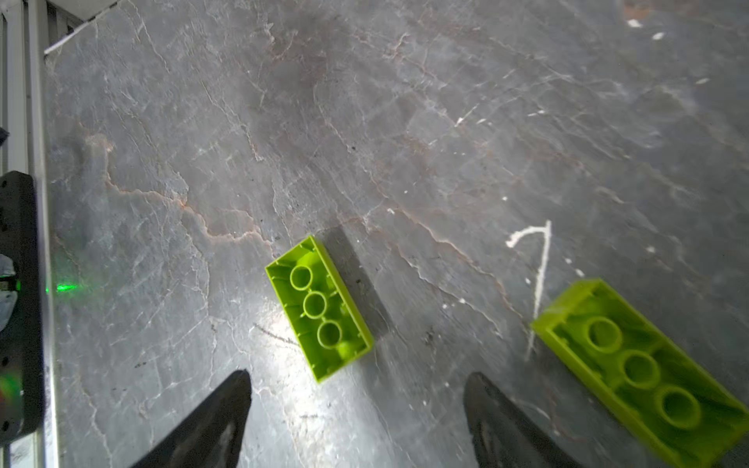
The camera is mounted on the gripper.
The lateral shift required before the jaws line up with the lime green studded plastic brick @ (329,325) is 1.5 cm left.
